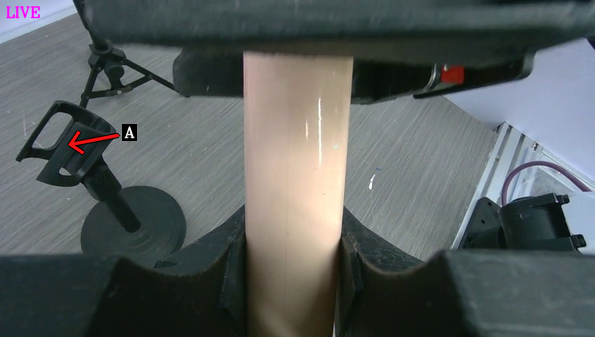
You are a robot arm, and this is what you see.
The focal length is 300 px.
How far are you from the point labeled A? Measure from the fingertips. about 14.5 cm
